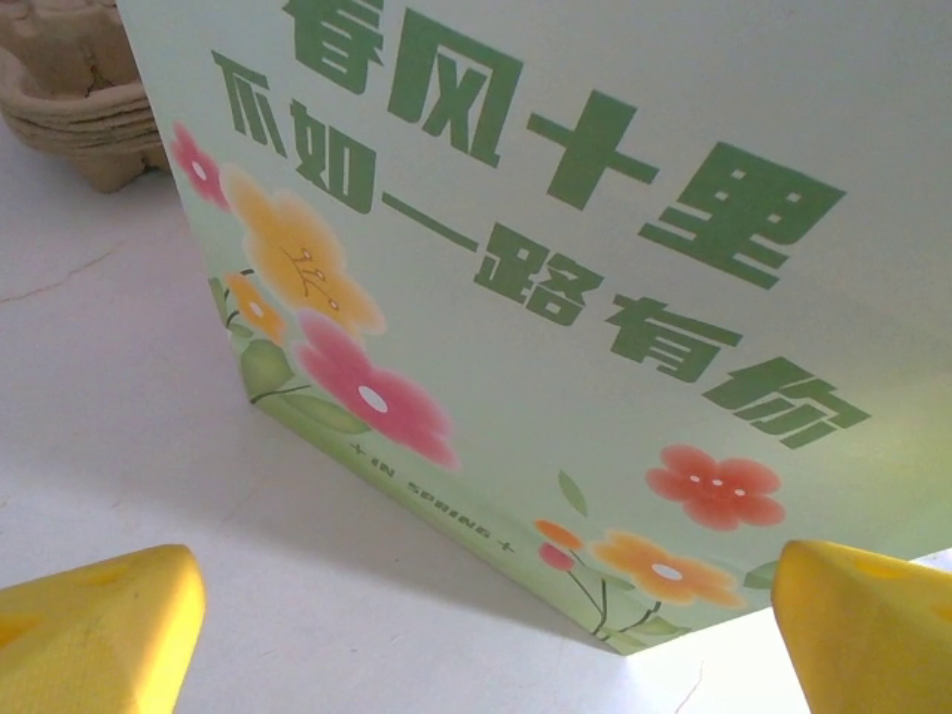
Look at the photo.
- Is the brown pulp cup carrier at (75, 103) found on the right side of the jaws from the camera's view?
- no
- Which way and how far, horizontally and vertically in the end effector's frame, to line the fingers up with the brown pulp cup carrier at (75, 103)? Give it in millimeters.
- left by 198 mm, up by 61 mm
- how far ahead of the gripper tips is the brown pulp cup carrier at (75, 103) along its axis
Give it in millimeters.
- 236 mm
